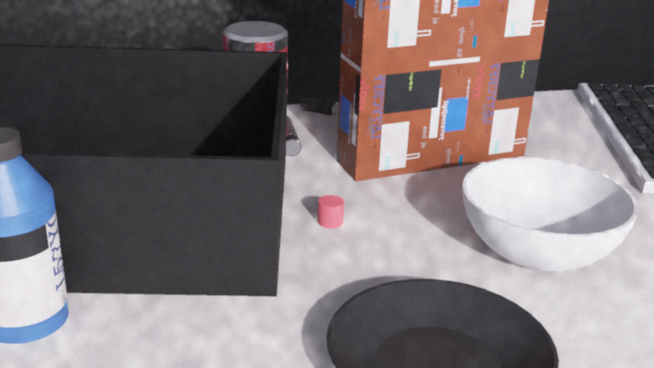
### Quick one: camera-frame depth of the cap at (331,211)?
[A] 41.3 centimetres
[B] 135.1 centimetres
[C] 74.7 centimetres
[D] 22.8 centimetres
[C] 74.7 centimetres

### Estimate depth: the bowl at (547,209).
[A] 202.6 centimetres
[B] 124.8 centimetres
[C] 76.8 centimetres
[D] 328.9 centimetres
[C] 76.8 centimetres

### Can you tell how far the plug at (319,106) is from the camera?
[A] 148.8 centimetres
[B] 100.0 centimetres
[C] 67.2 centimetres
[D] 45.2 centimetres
[B] 100.0 centimetres

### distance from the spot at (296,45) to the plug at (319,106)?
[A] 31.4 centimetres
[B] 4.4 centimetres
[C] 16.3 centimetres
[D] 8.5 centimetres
[A] 31.4 centimetres

